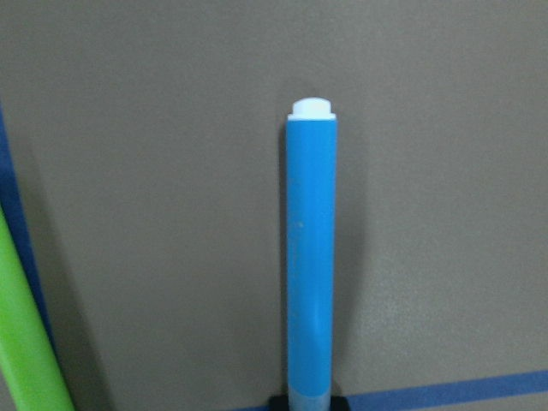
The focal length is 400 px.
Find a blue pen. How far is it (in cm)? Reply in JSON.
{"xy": [311, 137], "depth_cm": 11.5}
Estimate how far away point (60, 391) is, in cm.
13.3
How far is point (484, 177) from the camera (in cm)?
14.0
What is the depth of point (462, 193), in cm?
14.0
